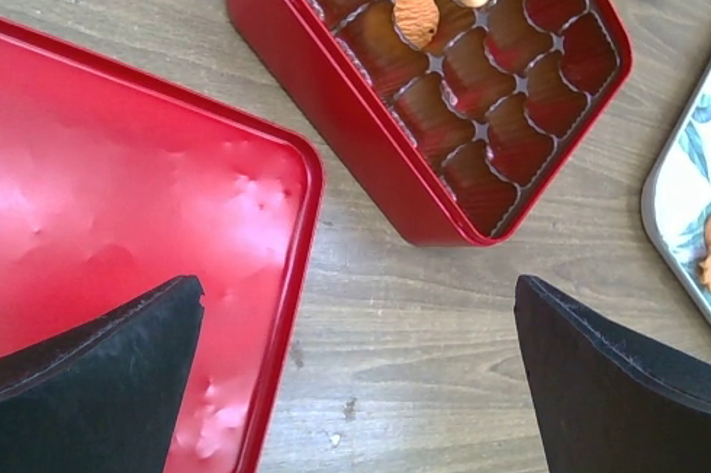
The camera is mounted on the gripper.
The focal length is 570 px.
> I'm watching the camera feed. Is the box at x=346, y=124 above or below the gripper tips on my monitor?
Above
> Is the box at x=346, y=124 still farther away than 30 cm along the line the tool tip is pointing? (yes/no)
No
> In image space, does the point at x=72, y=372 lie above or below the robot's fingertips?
Below
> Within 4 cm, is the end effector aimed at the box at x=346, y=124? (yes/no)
No
